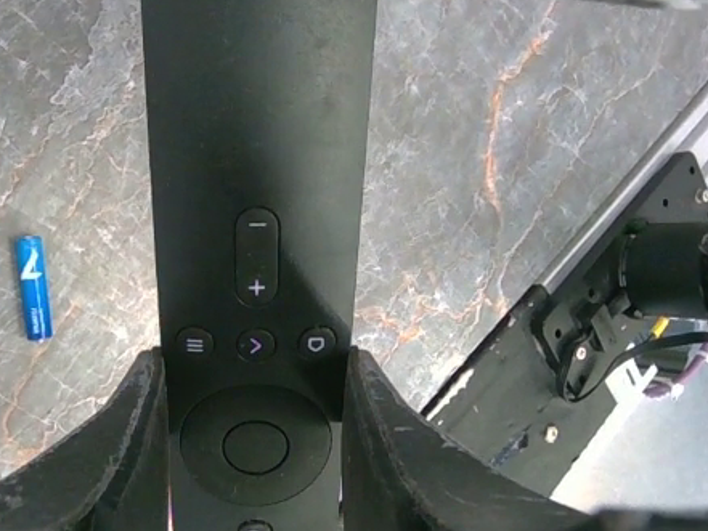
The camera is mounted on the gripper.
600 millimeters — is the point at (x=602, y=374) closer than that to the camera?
yep
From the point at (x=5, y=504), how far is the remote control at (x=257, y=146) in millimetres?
70 millimeters
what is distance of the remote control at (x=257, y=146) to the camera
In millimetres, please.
118 millimeters
